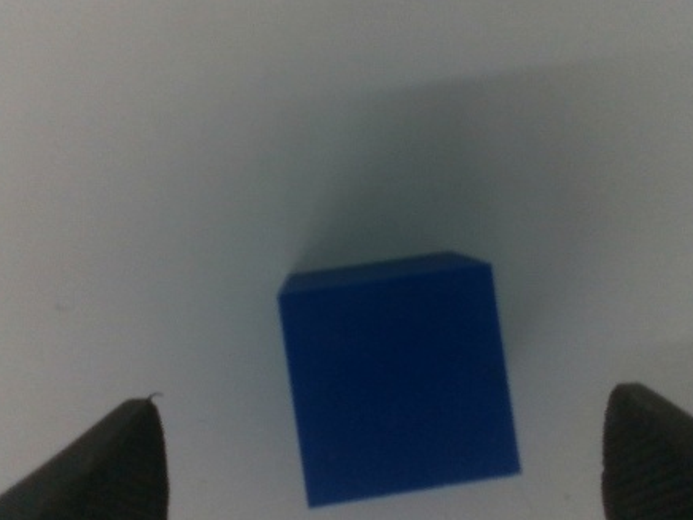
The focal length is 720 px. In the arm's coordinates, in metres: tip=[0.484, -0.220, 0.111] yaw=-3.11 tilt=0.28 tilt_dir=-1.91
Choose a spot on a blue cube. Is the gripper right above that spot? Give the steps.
Blue cube: at (398, 376)
Going straight down, the gripper lands at: (362, 386)
Error right in the picture ≈ 0.008 m
Error up in the picture ≈ 0.002 m
Picture right, in the arm's axes = (cos(yaw), sin(yaw)) = (cos(-3.11), sin(-3.11)) = (-1.000, -0.032)
Picture up, in the arm's axes = (-sin(yaw), cos(yaw)) = (0.032, -1.000)
Move = error right × picture right + error up × picture up = 0.008 × (-1.000, -0.032) + 0.002 × (0.032, -1.000) = (-0.008, -0.002) m
Goal = tip + move = (0.484, -0.220) + (-0.008, -0.002) = (0.476, -0.222) m
Length of the move = √((-0.008)² + (-0.002)²) = 0.008 m
Lined up (within 0.02 m)? 0.008 < 0.02, so yes
